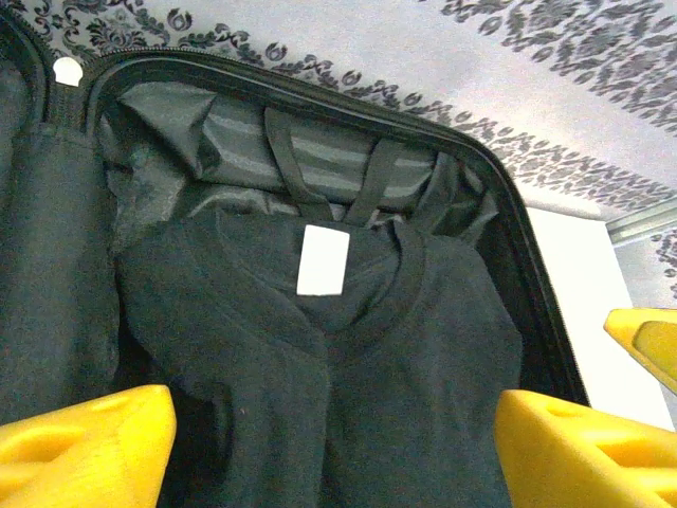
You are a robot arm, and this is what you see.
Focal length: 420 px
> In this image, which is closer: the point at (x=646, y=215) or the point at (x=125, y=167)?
point at (x=125, y=167)
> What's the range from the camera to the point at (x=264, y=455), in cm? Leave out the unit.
20.5
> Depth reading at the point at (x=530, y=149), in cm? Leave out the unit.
42.9
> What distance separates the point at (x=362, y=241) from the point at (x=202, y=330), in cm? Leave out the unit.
13.2
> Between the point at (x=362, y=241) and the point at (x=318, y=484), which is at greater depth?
point at (x=362, y=241)
